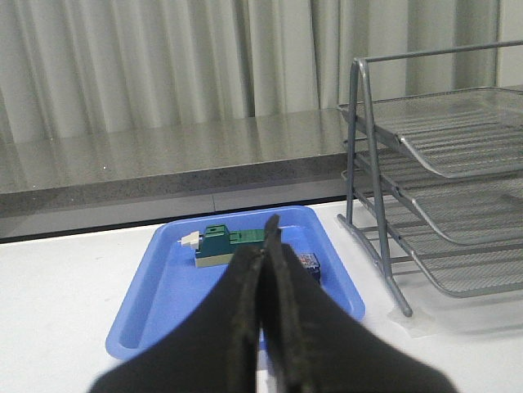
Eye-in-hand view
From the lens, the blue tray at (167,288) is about 51.5cm away.
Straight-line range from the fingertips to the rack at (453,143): 44.7cm.
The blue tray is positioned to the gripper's left.
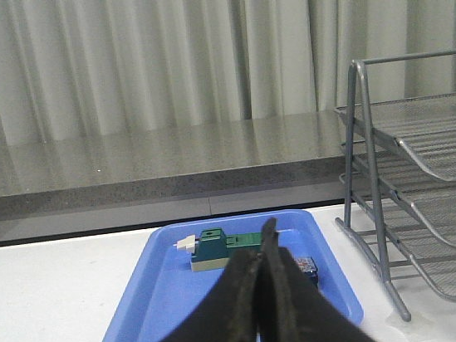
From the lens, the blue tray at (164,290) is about 52.1cm away.
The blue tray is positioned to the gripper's left.
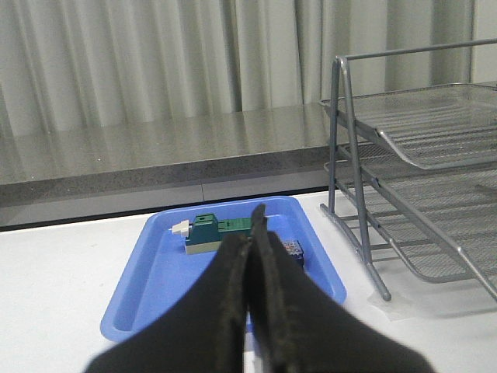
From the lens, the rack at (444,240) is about 30.2cm away.
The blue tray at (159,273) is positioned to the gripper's left.
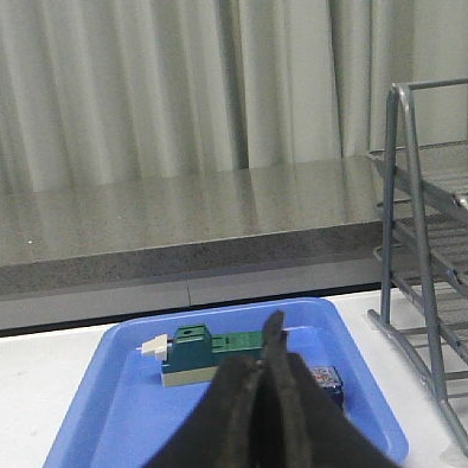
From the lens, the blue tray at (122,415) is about 51.8cm away.
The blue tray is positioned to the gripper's left.
